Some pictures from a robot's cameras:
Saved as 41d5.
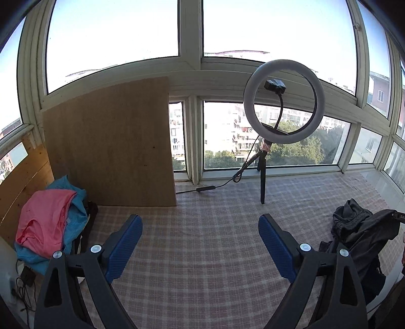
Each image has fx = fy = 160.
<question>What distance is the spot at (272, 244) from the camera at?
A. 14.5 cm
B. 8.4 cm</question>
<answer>B</answer>
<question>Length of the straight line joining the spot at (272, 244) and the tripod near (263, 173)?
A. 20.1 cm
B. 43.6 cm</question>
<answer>B</answer>
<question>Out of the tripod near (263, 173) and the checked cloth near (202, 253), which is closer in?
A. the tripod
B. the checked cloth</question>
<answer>B</answer>
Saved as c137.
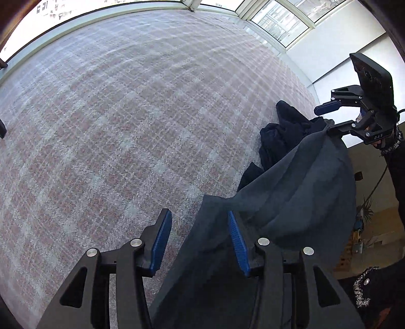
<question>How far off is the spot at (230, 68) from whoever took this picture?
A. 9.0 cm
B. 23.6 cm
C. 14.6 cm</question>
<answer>B</answer>
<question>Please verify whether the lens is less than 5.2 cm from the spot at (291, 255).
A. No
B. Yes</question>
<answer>A</answer>
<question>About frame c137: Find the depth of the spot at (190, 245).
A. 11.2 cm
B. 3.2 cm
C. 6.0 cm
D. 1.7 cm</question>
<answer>A</answer>
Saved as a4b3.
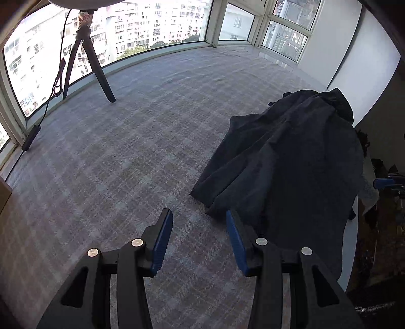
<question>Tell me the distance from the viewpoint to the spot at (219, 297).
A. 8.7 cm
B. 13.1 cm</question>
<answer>B</answer>
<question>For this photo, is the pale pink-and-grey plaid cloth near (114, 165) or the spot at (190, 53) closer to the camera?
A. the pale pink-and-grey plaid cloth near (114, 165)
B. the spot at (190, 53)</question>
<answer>A</answer>
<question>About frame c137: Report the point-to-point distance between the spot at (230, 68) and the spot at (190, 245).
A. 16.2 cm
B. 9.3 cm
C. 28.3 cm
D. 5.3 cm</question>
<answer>C</answer>
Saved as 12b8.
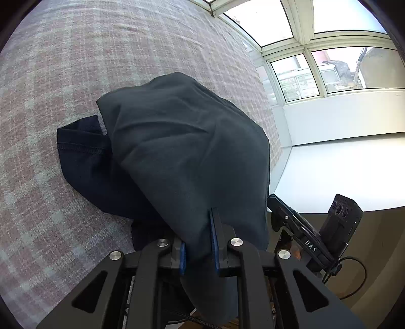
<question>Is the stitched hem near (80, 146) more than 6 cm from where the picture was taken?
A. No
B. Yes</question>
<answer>B</answer>
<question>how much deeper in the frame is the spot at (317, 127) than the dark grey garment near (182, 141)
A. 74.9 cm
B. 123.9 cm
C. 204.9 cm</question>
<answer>A</answer>
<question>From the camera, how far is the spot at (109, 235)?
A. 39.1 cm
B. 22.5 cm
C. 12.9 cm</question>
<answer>C</answer>
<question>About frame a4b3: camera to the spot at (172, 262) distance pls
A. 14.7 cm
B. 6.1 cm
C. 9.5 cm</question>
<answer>A</answer>
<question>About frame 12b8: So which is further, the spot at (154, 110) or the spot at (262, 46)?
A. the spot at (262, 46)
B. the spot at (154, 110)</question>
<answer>A</answer>
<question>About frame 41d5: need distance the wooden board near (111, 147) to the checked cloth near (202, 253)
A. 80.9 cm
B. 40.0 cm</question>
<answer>B</answer>
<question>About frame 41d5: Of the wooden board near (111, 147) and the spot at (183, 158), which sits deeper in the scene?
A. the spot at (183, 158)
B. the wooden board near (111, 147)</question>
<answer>A</answer>
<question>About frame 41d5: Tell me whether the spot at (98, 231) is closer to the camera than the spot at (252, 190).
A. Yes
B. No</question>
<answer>A</answer>
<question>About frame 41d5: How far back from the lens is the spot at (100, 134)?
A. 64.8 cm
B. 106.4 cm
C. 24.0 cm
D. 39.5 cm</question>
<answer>D</answer>
